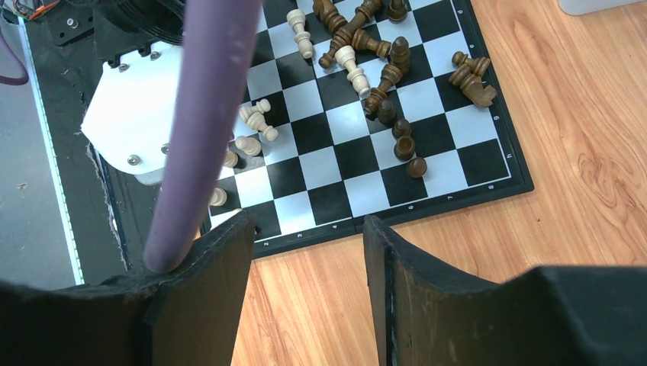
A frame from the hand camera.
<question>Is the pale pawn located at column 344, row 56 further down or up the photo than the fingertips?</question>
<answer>up</answer>
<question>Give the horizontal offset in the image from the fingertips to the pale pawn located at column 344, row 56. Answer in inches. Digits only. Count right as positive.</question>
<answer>1.0</answer>
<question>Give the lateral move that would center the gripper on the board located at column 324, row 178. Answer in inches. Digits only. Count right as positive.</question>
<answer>0.4</answer>
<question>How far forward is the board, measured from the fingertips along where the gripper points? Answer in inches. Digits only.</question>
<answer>4.0</answer>
